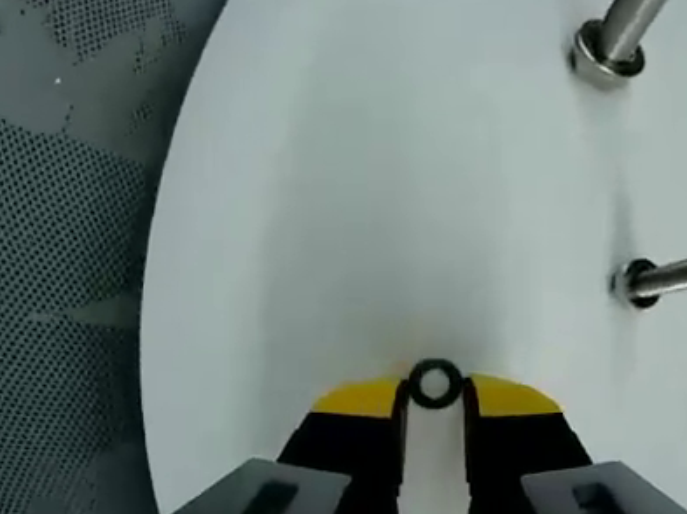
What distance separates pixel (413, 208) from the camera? Around 134 millimeters
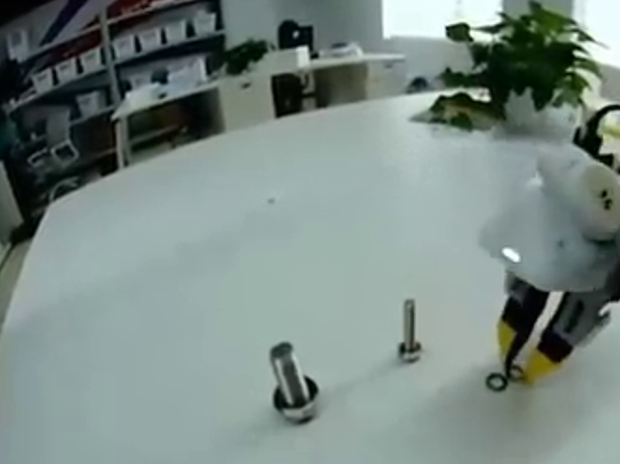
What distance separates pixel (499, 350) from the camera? Around 306 millimeters
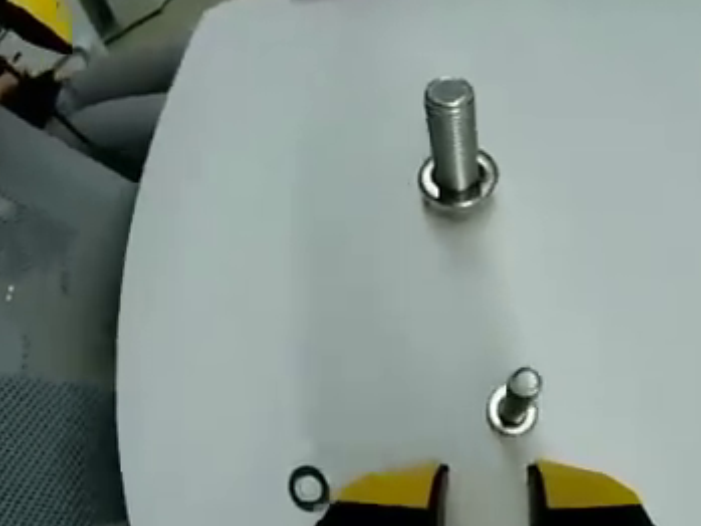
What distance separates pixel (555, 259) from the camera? Around 168 millimeters
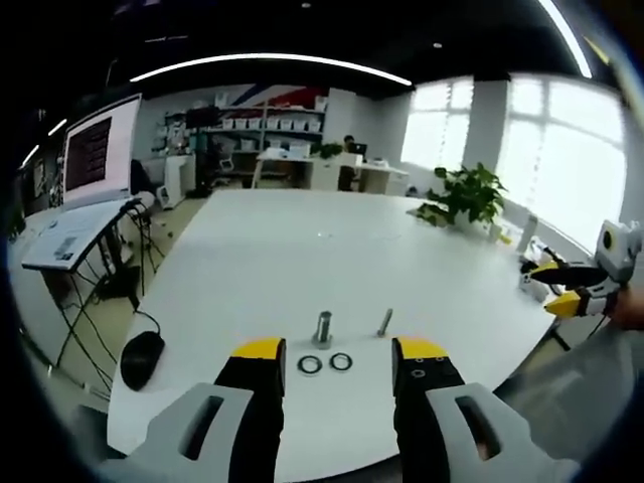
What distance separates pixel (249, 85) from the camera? Around 3719 millimeters
